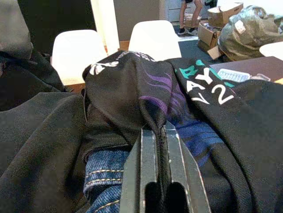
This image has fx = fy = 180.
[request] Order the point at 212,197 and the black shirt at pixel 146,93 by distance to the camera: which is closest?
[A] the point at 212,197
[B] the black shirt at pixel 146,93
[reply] [A]
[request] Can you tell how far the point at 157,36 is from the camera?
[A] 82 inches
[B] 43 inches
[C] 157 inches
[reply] [B]
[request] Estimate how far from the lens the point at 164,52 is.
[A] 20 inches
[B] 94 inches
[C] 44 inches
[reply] [C]
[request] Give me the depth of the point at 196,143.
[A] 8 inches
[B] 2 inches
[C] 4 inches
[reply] [C]
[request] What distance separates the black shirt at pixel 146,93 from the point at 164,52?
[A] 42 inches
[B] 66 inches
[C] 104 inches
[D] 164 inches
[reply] [A]
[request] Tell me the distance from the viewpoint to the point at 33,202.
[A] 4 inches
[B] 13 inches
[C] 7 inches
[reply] [A]
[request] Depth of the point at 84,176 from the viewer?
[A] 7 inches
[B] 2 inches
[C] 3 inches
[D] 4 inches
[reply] [D]
